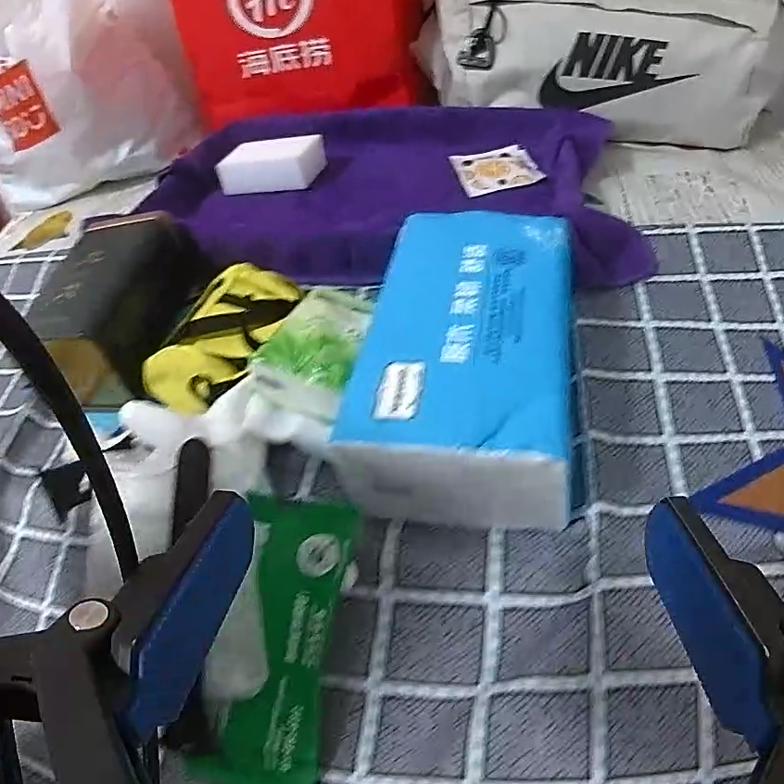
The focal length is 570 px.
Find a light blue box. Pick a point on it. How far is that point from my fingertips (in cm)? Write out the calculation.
Where the fingertips would meet: pixel (453, 505), depth ~ 12.9 cm
Light blue box: pixel (455, 410), depth ~ 20.6 cm
Ahead = object depth - fingertip depth = 20.6 - 12.9 = 7.7 cm
Right of the fingertips ~ 0.1 cm
Down from the fingertips ~ -1.4 cm
Distance = sqrt(ahead**2 + right**2 + down**2) = sqrt(7.7**2 + 0.1**2 + (-1.4)**2) = 7.8 cm
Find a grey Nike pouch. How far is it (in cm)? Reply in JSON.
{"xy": [651, 37], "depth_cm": 41.9}
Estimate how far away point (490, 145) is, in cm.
46.9
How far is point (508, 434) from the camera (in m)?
0.199
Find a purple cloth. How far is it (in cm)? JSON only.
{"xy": [388, 170], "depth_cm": 46.0}
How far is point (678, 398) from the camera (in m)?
0.270
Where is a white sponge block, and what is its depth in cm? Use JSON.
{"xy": [259, 167], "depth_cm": 43.8}
